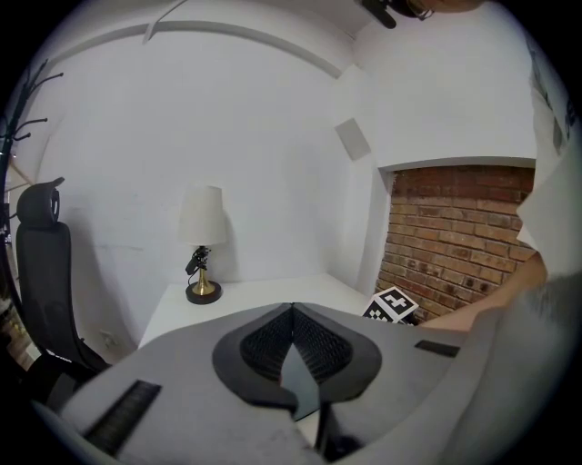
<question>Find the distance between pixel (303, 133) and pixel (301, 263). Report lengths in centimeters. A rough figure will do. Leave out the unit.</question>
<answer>70</answer>
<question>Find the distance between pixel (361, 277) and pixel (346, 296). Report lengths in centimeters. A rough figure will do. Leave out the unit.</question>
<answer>28</answer>
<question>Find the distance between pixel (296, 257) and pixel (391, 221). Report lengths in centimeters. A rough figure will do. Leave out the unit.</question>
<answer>66</answer>
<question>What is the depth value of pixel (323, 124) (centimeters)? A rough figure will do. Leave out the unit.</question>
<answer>67</answer>
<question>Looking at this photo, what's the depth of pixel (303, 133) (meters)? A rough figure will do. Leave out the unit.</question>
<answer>0.63</answer>
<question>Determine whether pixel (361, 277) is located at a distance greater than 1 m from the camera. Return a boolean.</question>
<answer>false</answer>
